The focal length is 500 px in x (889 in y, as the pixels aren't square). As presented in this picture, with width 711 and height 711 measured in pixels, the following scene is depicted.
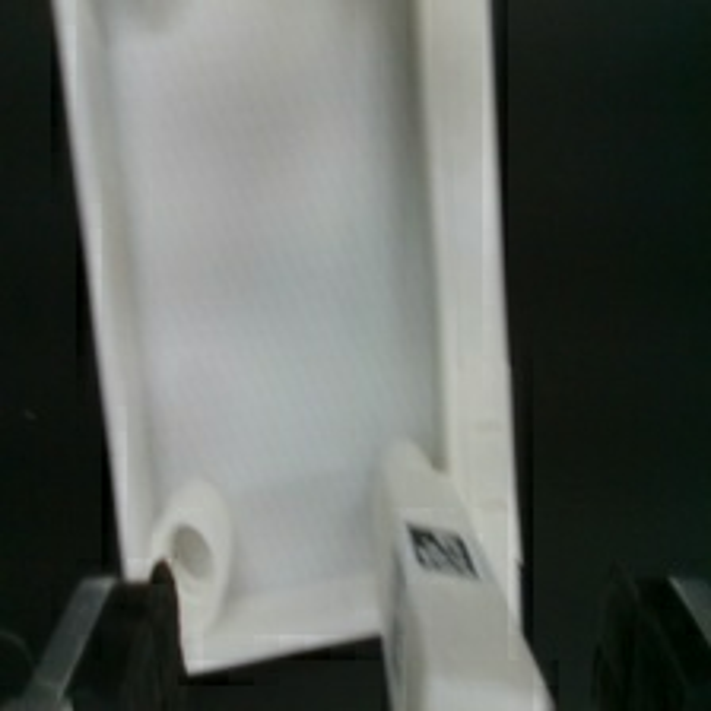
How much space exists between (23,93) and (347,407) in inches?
6.59

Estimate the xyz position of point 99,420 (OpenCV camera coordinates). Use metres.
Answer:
(-0.124, 0.019, 0.241)

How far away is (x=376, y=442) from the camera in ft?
0.806

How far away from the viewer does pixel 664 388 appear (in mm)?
250

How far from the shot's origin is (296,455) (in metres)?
0.245

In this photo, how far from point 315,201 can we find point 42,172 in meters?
0.124

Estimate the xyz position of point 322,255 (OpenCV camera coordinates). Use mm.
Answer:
(-18, -25, 236)

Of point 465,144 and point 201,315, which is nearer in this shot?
point 465,144

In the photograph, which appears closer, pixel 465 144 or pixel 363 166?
pixel 465 144

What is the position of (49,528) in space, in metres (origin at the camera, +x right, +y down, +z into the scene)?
(-0.151, 0.049, 0.244)

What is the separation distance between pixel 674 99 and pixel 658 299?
5.4cm

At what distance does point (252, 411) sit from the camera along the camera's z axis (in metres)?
0.242

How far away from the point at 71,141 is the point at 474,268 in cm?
18.4

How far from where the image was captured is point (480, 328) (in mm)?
218

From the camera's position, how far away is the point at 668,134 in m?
0.239

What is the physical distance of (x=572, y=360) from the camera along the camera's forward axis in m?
0.247

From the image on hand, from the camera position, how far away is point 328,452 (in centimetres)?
24.5

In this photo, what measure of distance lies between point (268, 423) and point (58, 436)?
99mm

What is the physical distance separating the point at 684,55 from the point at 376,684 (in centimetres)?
22.8

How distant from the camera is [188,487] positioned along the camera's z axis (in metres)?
0.240
